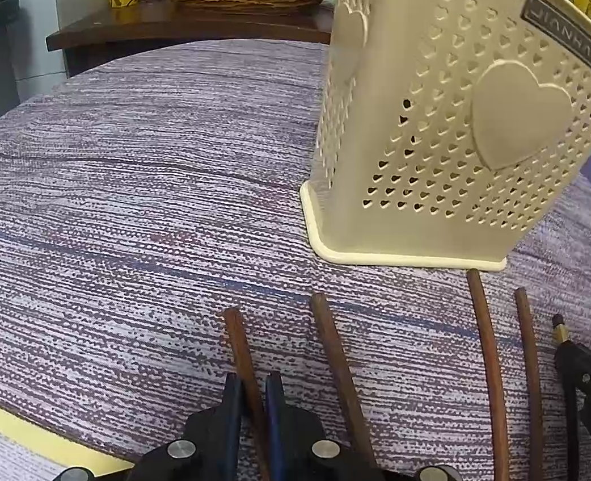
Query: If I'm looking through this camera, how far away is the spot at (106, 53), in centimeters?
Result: about 58.6cm
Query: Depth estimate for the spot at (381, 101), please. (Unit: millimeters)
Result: about 112mm
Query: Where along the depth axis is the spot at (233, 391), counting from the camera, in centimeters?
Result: about 10.0cm
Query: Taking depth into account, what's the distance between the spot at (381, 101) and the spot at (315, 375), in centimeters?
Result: about 10.7cm
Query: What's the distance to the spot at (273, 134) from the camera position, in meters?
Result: about 0.249m
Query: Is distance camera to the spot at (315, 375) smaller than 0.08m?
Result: no
